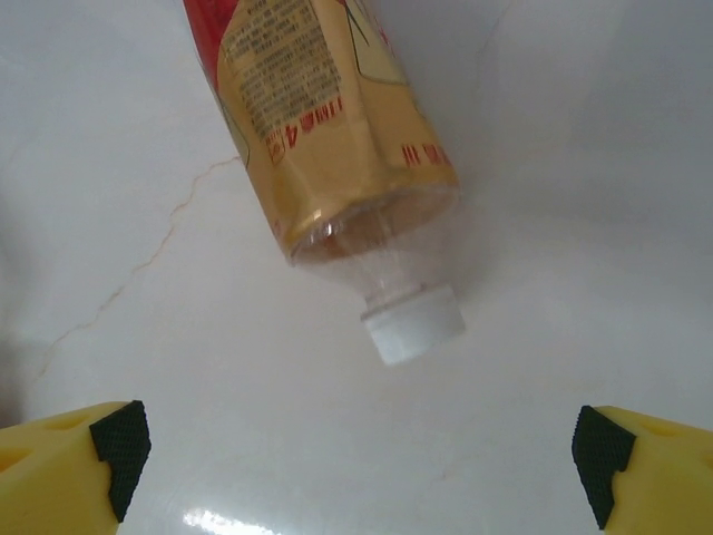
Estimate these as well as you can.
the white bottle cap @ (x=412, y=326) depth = 13.2 centimetres
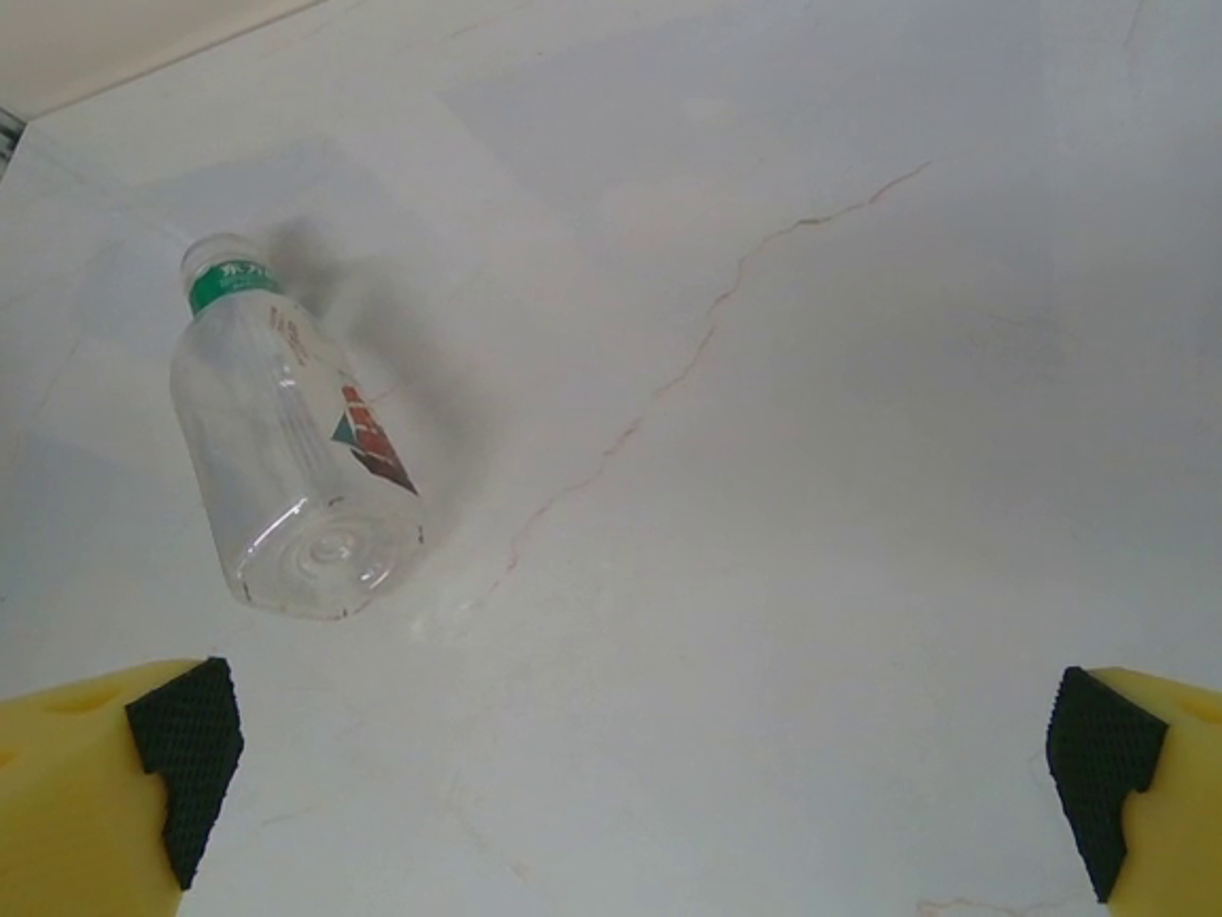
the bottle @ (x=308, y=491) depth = 26.9 centimetres
